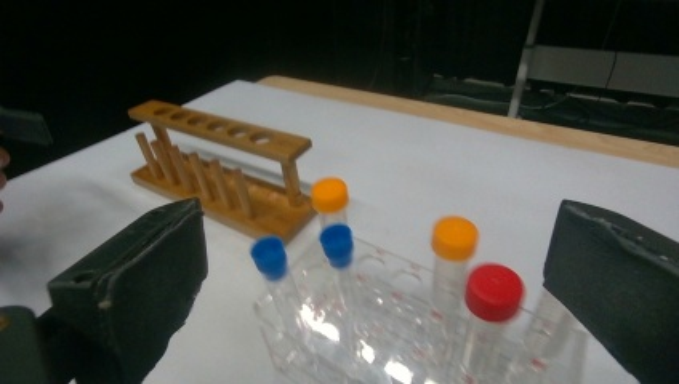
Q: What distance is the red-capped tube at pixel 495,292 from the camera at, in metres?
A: About 0.129m.
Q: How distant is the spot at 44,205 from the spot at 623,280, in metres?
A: The distance is about 0.533m.
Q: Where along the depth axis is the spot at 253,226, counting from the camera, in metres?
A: Its depth is about 0.335m.
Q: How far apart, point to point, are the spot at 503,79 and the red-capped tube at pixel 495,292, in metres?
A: The distance is about 2.328m.
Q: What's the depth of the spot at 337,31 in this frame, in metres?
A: Looks like 1.509m.
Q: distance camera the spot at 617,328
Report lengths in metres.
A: 0.069m, roughly.
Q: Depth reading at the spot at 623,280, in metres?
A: The camera is 0.067m from the spot at 623,280.
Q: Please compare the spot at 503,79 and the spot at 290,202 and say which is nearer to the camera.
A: Going with the spot at 290,202.
